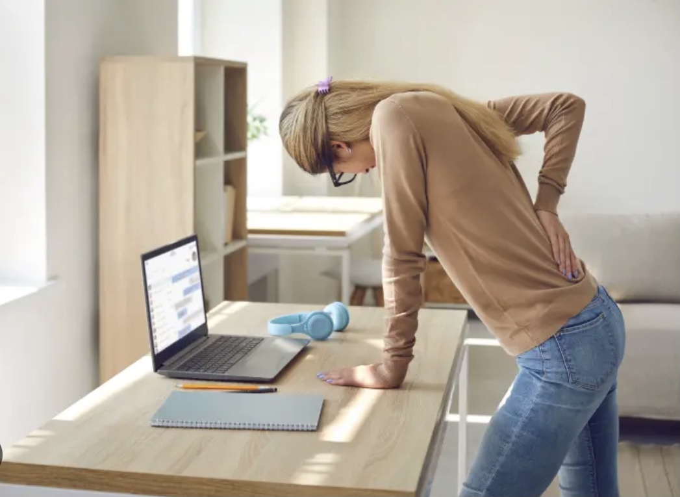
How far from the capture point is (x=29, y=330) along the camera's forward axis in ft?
9.63

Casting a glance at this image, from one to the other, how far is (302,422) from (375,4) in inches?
213

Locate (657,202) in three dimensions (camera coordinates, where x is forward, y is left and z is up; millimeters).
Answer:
(6617, -1995, 290)

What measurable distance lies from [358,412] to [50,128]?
5.27 feet

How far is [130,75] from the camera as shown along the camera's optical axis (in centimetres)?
325

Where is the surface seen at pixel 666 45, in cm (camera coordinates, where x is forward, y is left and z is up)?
(650, -201, 125)

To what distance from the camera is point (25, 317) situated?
9.51 feet

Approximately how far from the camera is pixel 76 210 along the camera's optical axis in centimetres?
320

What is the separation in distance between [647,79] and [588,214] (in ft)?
8.17

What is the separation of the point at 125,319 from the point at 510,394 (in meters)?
1.78

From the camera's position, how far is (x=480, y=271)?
1772mm

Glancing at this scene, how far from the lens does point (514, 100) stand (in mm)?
2053

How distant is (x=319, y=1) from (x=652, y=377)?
136 inches

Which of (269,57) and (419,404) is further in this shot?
(269,57)

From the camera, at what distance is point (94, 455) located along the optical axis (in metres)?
1.54

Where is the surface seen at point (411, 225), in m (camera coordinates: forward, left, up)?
(1.76, -0.12, 0.04)

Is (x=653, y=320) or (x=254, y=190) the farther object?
(x=254, y=190)

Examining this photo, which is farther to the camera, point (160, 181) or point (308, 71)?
point (308, 71)

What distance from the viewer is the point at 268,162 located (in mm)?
6316

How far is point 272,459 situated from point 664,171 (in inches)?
219

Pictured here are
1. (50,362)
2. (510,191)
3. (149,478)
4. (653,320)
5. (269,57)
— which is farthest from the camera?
(269,57)

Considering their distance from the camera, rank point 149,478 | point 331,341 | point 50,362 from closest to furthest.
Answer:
point 149,478
point 331,341
point 50,362

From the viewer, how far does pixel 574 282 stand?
180cm
